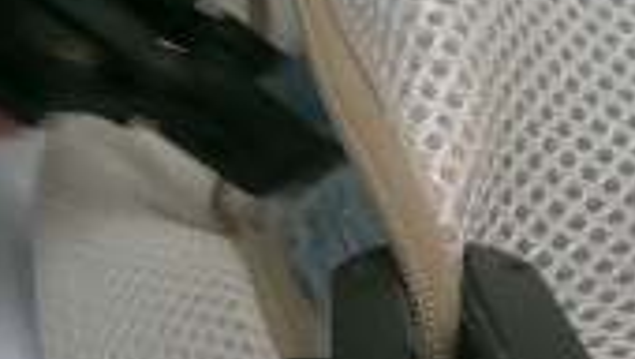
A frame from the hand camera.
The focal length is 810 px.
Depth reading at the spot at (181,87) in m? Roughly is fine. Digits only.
0.17
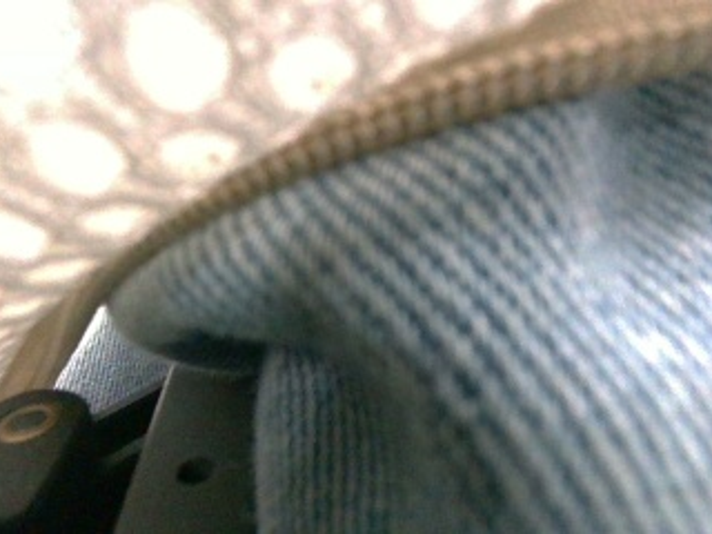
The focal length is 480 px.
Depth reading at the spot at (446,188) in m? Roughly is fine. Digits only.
0.06
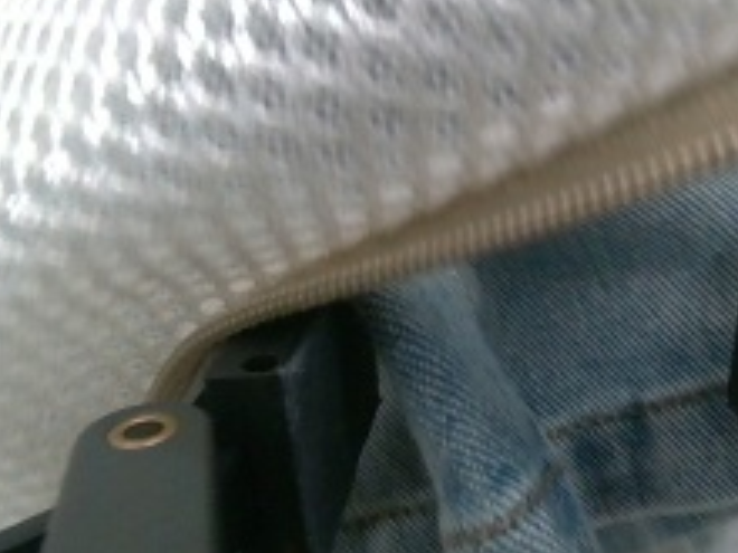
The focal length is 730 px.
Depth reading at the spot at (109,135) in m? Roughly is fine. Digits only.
0.08
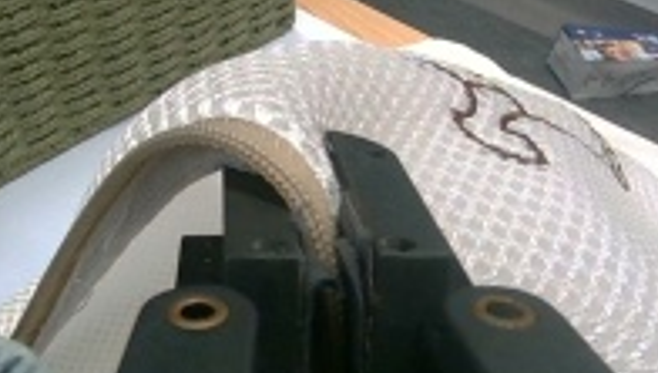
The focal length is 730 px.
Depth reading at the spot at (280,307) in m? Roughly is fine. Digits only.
0.08
